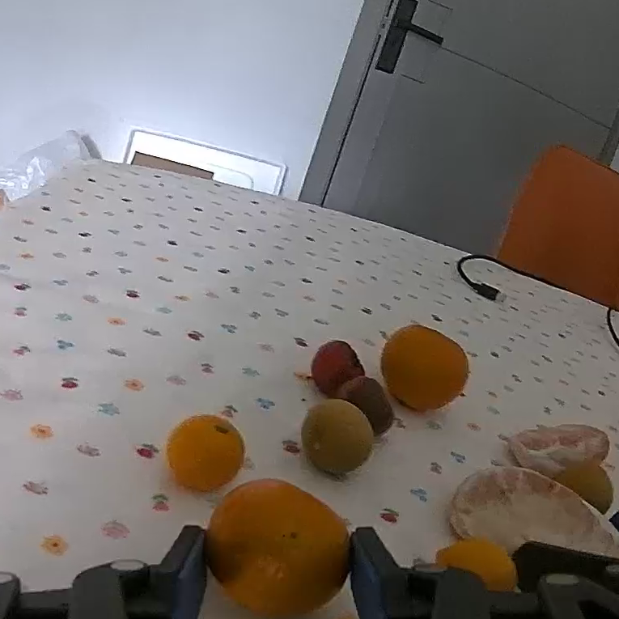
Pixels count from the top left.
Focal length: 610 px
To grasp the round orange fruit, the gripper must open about 3.6 cm.
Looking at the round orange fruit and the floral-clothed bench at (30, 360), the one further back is the floral-clothed bench.
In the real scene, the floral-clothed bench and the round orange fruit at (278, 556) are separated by 14.4 cm, point to point.
